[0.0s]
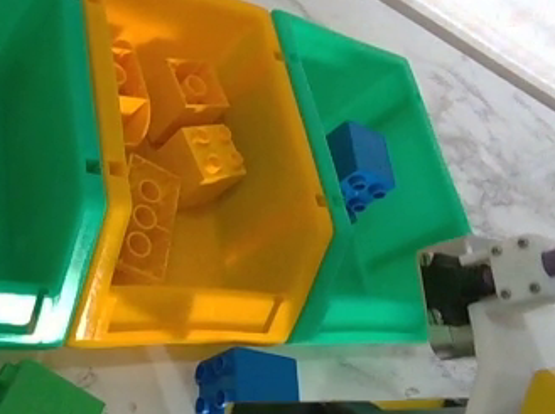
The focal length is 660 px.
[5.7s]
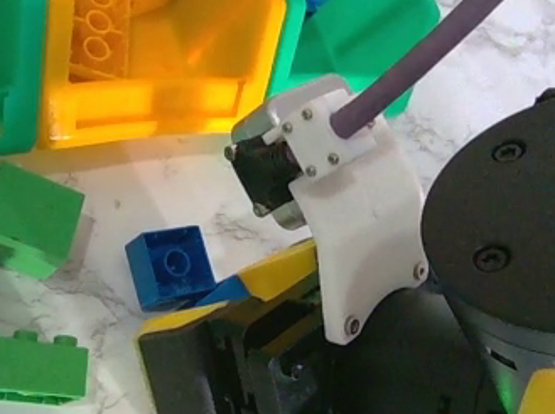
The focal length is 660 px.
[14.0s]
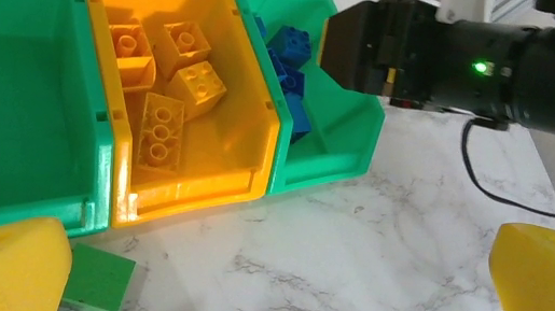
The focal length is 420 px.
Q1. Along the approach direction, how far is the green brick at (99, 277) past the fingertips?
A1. 3.9 inches

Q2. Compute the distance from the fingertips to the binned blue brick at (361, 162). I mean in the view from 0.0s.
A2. 11.9 inches

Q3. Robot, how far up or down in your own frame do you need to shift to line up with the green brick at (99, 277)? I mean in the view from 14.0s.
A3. down by 5.4 inches

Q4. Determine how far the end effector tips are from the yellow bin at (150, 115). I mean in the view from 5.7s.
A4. 8.7 inches

